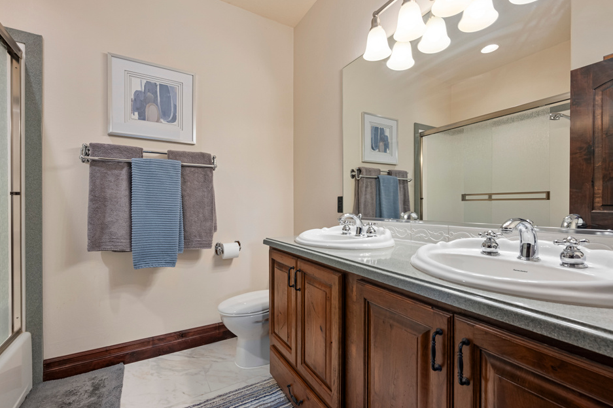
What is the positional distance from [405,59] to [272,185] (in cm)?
134

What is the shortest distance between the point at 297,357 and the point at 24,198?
1.68 metres

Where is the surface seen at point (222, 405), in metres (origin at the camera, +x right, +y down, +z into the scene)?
(-0.42, 1.01, 1.47)

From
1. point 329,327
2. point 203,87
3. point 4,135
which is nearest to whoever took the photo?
point 329,327

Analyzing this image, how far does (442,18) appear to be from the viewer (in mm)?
1326

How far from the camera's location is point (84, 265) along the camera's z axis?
5.80 feet

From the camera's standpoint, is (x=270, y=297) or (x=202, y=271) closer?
(x=270, y=297)

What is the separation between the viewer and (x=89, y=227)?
1671 millimetres

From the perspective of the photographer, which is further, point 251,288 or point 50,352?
point 251,288

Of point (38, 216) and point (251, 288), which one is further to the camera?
point (251, 288)

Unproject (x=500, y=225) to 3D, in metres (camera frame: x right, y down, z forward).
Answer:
(0.75, 0.08, 1.12)

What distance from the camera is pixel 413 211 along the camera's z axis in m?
1.45

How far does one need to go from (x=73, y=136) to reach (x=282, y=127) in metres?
1.41

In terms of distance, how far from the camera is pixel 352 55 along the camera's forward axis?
1.85 m

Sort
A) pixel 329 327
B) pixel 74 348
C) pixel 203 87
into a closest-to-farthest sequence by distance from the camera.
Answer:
1. pixel 329 327
2. pixel 74 348
3. pixel 203 87

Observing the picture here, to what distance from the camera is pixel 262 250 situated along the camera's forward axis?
238 centimetres

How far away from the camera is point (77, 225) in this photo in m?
1.76

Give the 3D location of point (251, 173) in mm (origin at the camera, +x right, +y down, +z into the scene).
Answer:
(-432, -239, 2317)

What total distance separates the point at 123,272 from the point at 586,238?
2.27 m

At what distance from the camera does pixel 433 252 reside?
3.08ft

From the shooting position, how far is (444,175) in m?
1.33

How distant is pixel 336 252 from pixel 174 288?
1.40 meters

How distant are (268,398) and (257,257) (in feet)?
3.41
